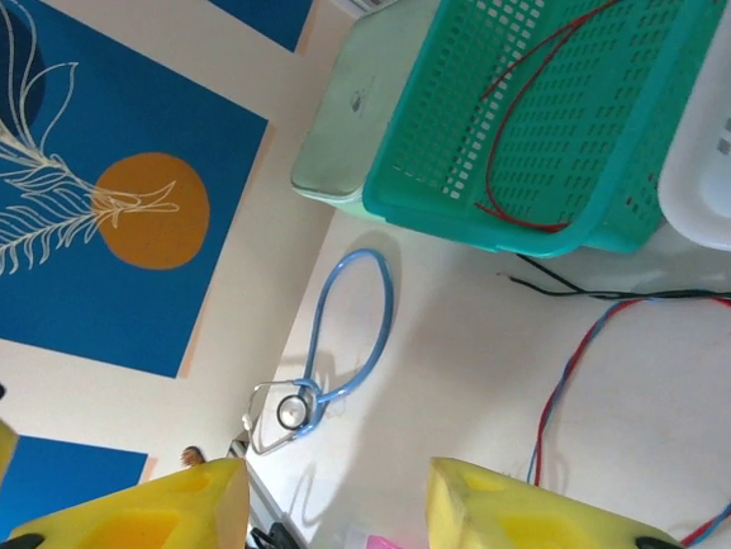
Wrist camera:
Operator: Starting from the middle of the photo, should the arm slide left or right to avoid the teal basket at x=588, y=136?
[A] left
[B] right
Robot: A
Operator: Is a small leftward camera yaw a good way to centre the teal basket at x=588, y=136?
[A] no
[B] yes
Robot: A
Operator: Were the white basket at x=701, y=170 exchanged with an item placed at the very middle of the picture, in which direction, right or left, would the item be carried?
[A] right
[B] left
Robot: A
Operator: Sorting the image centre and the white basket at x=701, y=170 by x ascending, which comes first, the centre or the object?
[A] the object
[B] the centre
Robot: B
